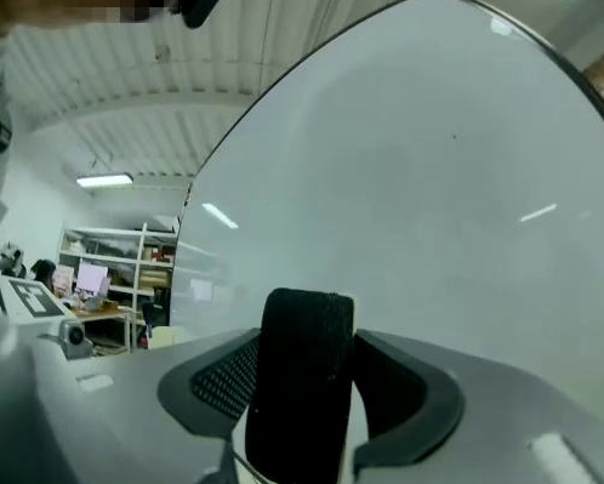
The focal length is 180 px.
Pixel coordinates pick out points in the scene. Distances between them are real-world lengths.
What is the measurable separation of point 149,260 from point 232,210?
267.8 cm

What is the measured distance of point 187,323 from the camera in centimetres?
48.9

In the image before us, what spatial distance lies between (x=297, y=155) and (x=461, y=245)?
24.9cm

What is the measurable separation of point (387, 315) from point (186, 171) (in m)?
3.344

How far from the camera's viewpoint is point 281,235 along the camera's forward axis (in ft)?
0.836

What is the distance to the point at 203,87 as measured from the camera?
137.9 cm

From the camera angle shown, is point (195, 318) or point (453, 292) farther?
point (195, 318)

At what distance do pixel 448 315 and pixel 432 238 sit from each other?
6.4cm

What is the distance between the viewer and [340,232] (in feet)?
0.636

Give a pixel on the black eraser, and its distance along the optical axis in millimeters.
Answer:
(302, 391), 88 millimeters

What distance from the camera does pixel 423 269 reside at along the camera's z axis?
13.3 cm

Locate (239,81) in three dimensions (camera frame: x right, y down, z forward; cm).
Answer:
(-61.4, -152.5, 137.4)

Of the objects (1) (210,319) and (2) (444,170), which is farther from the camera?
(1) (210,319)

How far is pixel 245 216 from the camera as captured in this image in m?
0.341

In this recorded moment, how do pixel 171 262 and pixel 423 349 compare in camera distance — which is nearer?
pixel 423 349

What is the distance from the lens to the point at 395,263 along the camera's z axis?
0.149m

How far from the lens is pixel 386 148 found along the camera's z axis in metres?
0.176

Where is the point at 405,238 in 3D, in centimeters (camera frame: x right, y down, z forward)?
(9.1, -0.3, 14.8)
